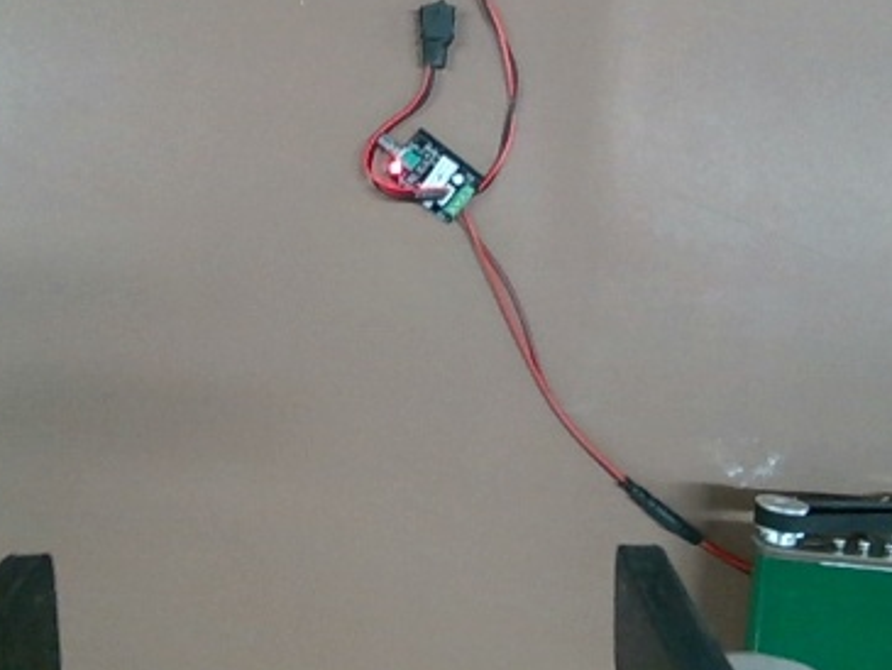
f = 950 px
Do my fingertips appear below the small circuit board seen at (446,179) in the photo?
Yes.
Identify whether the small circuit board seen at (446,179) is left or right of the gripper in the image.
Right.
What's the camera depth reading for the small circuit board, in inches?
22.0 inches.
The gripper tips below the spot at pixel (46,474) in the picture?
Yes.
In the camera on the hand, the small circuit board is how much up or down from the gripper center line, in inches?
Up: 1.9 inches.
